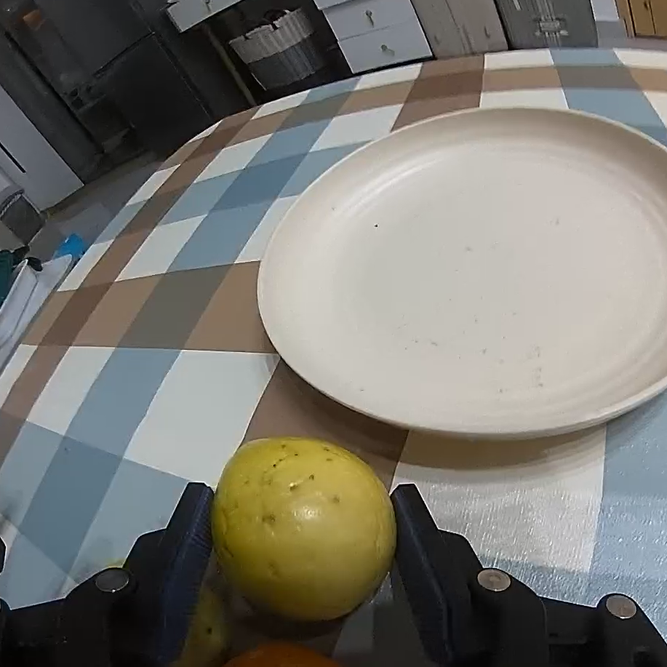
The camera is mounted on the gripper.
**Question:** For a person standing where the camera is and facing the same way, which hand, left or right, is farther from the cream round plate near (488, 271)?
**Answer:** Left

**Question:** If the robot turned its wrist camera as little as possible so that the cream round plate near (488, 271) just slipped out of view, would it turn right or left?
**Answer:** Left

